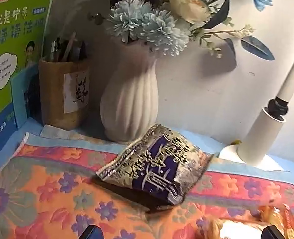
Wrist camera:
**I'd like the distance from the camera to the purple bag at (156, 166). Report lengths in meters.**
It's roughly 0.220 meters from the lens.

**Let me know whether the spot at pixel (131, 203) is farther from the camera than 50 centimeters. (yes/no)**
No.

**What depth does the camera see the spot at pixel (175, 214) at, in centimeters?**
I'd estimate 21.9 centimeters.

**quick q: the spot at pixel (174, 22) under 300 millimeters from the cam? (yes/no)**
Yes.

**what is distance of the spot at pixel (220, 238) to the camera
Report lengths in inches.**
It's 6.5 inches away.

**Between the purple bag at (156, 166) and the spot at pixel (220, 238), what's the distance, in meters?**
About 0.104 meters apart.

